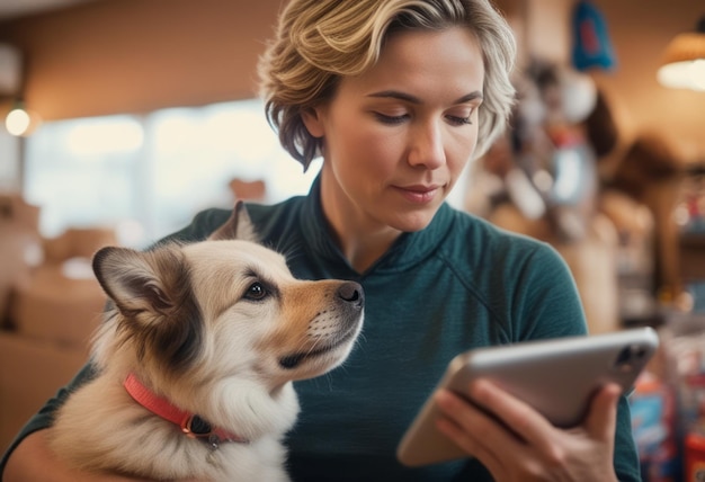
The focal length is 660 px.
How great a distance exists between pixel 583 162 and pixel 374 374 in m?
3.43

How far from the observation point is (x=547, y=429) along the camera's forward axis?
0.68m

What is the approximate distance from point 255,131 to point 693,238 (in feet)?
11.5

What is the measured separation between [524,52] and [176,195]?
3747 millimetres

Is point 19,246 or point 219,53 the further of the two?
point 219,53

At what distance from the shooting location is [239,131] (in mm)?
5863

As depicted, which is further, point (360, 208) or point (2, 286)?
point (2, 286)

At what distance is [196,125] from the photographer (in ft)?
21.2

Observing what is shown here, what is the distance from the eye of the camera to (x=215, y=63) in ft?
19.7

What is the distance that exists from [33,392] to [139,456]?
1.07 meters

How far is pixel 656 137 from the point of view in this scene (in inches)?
191

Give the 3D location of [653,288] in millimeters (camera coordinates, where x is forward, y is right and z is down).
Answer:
(5059, 2308, 367)

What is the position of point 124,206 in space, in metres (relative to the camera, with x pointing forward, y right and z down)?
(7.06, -2.44, -0.37)

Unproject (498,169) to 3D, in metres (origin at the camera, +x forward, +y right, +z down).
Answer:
(3.36, 0.74, -0.36)

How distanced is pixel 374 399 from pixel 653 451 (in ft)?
4.16

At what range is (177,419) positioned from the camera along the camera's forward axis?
3.01 ft

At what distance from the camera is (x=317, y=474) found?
1.02 metres

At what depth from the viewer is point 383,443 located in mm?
970

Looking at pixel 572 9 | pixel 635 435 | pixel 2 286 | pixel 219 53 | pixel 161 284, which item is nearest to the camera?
pixel 161 284

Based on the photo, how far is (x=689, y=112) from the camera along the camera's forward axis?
5008 mm

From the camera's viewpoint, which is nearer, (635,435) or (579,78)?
(635,435)

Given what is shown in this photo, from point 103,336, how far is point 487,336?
0.58m

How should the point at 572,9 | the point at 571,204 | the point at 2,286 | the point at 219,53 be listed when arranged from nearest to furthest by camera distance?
1. the point at 2,286
2. the point at 571,204
3. the point at 572,9
4. the point at 219,53
